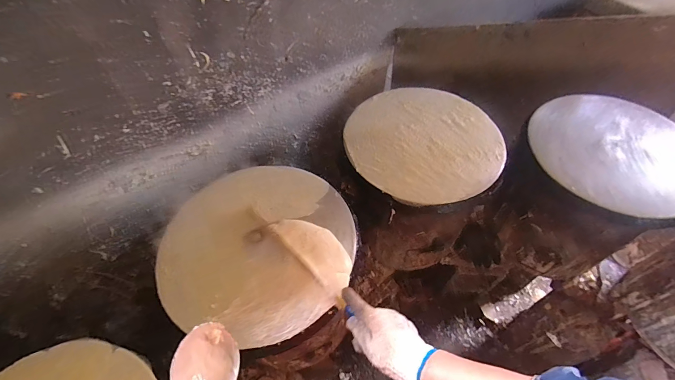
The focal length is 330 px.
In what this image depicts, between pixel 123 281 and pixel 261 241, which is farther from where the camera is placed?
pixel 123 281

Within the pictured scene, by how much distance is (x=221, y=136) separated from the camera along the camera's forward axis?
33.59 inches

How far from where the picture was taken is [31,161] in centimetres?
63.8

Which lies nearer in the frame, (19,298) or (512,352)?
(19,298)

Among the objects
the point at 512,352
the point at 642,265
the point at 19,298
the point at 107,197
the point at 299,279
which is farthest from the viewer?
the point at 512,352

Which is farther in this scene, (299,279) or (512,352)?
(512,352)

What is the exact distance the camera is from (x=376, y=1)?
858 mm

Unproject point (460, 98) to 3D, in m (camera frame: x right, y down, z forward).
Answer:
(0.348, -0.260, 0.917)

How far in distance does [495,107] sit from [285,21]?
2.849 ft

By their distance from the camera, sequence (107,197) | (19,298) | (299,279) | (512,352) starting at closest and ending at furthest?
(299,279) < (107,197) < (19,298) < (512,352)

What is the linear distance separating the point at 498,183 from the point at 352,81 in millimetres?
516

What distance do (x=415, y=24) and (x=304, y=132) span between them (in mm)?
484

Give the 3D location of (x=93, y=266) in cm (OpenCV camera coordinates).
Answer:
(-67.8, 21.3, 92.3)

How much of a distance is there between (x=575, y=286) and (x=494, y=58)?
78.5 cm

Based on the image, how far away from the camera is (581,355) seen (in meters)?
1.086

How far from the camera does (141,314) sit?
1.080 metres

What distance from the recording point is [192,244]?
25.38 inches

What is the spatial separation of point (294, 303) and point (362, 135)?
0.440 metres

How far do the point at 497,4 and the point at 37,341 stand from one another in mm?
1739

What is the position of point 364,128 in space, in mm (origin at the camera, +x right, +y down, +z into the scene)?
(71, -161, 847)

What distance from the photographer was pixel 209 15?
63.6 centimetres

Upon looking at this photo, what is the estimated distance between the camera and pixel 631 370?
983 millimetres

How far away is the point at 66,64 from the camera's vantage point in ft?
1.845
